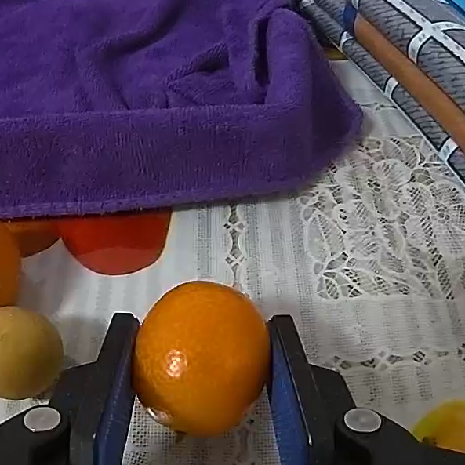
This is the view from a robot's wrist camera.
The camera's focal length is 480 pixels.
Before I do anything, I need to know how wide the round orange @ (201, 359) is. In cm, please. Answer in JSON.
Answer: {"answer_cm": 3.0}
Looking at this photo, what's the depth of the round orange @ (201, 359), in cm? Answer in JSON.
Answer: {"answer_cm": 9.7}
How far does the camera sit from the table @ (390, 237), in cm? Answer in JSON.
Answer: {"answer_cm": 15.7}
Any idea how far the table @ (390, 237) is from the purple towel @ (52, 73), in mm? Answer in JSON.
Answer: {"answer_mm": 175}
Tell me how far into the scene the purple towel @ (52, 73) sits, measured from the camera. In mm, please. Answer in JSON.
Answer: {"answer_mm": 229}
